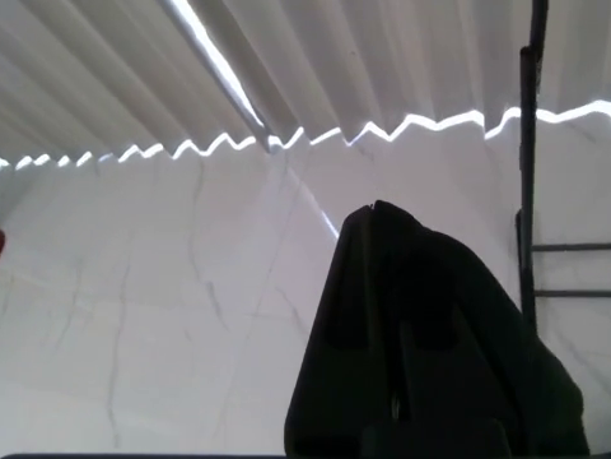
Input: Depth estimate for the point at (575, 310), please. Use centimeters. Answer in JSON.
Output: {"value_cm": 105}
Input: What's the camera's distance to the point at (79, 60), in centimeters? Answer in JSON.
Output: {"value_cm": 169}
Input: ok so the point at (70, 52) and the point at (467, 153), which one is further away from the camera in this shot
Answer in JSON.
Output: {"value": "point at (70, 52)"}
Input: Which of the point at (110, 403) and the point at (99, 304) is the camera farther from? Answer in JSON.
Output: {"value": "point at (99, 304)"}
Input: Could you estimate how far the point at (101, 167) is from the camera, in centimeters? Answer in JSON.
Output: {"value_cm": 224}
